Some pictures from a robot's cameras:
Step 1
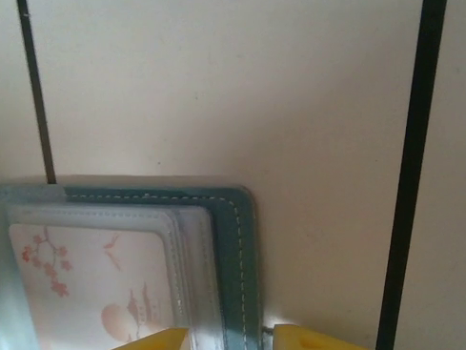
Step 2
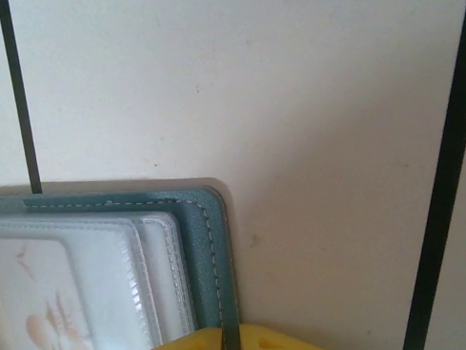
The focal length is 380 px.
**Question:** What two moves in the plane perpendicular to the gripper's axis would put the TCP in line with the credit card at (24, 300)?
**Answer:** Left: 5.9 cm / up: 0.1 cm

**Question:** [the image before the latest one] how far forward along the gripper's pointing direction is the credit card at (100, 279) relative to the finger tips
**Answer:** 1.9 cm

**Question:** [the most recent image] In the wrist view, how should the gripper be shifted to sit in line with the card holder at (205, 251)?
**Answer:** Left: 0.6 cm / up: 2.4 cm

